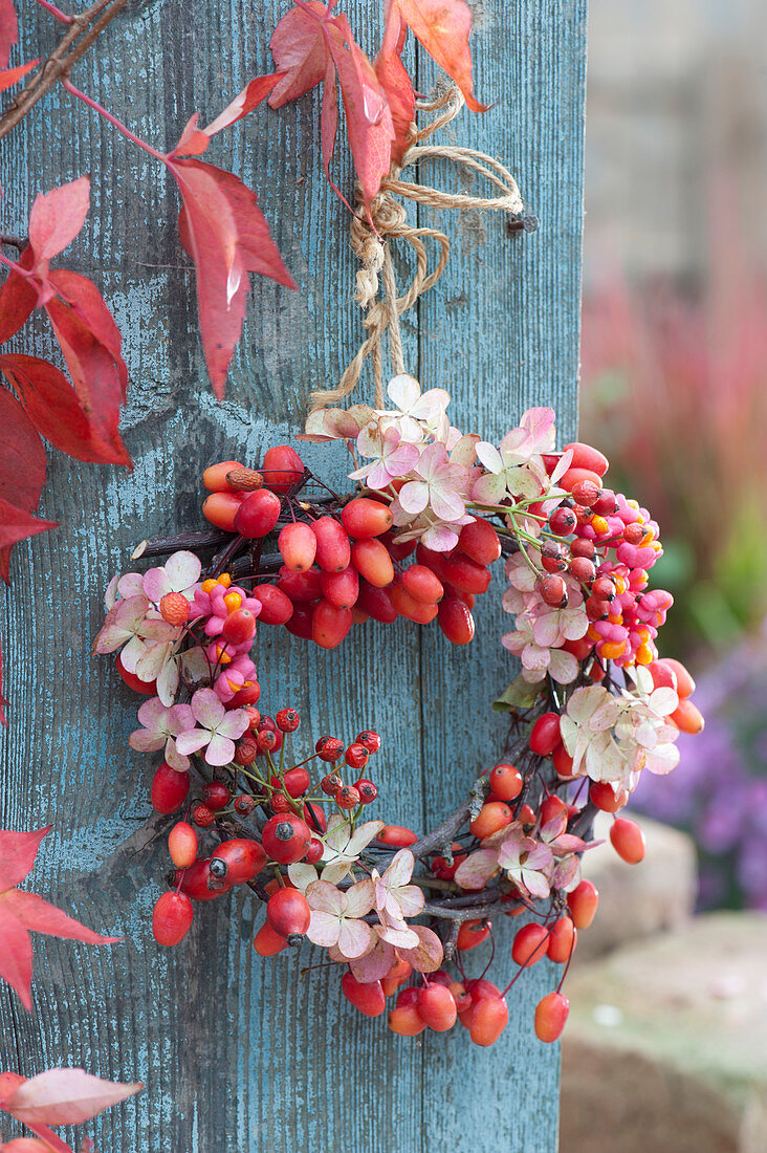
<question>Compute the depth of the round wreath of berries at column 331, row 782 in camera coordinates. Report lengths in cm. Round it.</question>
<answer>roughly 52 cm</answer>
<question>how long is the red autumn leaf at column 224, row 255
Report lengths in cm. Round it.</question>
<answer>roughly 7 cm</answer>
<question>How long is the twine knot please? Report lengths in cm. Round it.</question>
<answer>roughly 12 cm</answer>
